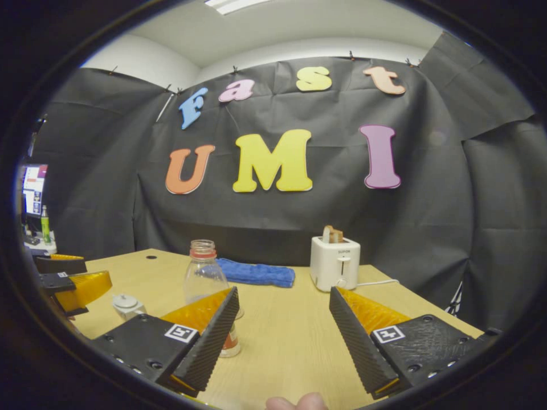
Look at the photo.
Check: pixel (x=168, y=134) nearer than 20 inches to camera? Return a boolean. False
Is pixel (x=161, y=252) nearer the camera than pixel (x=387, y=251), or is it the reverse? Pixel (x=387, y=251)
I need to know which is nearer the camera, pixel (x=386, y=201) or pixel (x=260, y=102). Pixel (x=386, y=201)
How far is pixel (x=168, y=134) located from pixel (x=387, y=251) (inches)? 63.1 inches
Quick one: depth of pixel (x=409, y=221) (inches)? 22.5 inches
